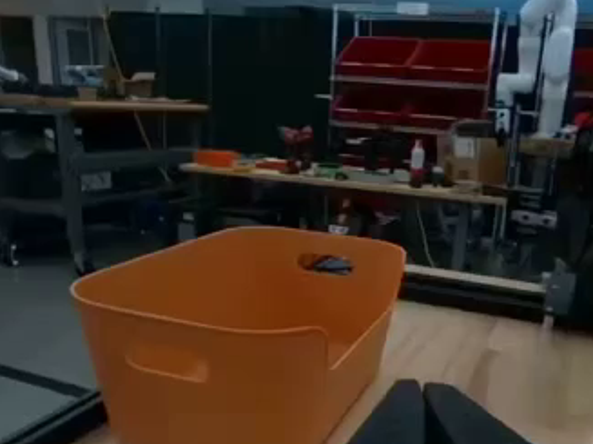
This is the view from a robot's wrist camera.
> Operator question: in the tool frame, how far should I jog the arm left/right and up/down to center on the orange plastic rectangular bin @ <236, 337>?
Left 4 inches; down 3 inches.
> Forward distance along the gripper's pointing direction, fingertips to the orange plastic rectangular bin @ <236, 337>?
8 inches.
